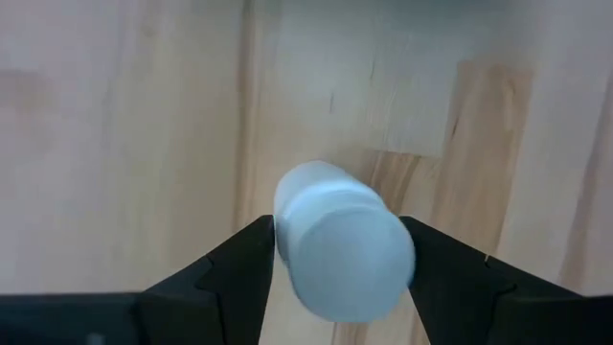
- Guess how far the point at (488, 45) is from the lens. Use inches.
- 6.5 in.
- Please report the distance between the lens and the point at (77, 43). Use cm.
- 14.2 cm.
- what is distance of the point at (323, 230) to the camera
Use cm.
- 8.5 cm.
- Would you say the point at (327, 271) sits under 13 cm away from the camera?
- Yes.
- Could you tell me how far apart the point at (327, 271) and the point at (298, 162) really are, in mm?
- 83 mm.
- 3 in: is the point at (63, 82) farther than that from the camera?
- Yes.
